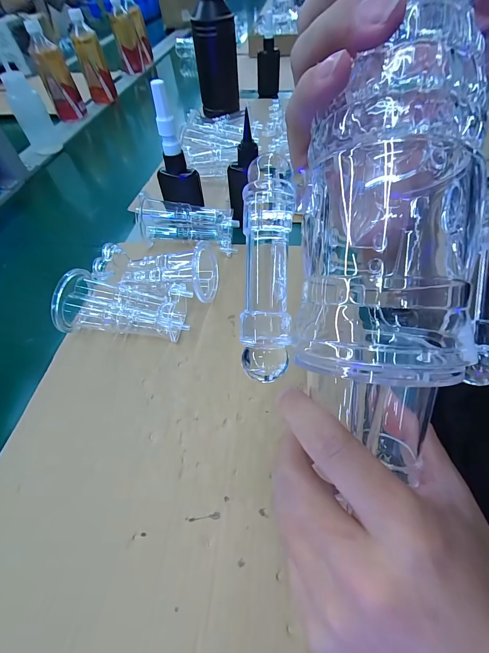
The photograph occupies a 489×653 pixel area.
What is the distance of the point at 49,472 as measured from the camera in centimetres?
25.1

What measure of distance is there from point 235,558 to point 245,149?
0.41 metres

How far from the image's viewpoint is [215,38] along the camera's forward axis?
58.7cm

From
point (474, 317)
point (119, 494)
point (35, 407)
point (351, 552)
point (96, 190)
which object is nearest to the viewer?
point (351, 552)

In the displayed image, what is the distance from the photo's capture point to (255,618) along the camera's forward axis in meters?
0.20

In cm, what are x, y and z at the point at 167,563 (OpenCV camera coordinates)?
(-5.6, 17.2, 21.3)

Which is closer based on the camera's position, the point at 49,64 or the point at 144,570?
the point at 144,570

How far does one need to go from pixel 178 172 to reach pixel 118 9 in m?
0.98

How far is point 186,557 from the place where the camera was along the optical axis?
0.21 metres

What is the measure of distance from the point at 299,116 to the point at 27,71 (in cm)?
152.3

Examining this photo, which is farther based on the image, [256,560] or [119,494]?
[119,494]

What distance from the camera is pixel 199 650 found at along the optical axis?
18.5 cm

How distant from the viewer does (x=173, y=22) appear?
156.3cm

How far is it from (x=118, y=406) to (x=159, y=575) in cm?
13.9

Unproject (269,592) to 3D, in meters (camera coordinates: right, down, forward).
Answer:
(0.017, 0.183, 0.203)

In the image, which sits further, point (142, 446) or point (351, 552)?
point (142, 446)

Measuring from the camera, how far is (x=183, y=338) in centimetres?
32.9

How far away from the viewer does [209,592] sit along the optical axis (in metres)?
0.20

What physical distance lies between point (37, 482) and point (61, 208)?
0.71 metres

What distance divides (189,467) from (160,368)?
104mm

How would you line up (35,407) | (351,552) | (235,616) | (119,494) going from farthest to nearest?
(35,407) > (119,494) > (235,616) > (351,552)

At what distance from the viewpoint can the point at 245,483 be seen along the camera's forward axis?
241 millimetres

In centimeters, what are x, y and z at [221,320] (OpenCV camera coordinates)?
(-2.7, -0.7, 34.3)
